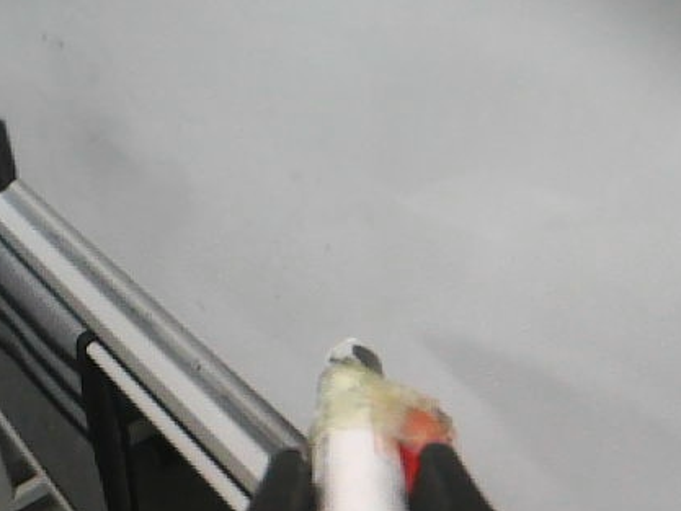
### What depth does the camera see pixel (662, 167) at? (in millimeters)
177 mm

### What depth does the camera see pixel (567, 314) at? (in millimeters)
214 mm

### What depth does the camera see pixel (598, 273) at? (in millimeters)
201 mm

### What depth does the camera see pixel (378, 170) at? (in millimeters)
252 mm

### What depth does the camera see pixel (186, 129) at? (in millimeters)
335 mm

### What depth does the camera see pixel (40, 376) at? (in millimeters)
687 mm

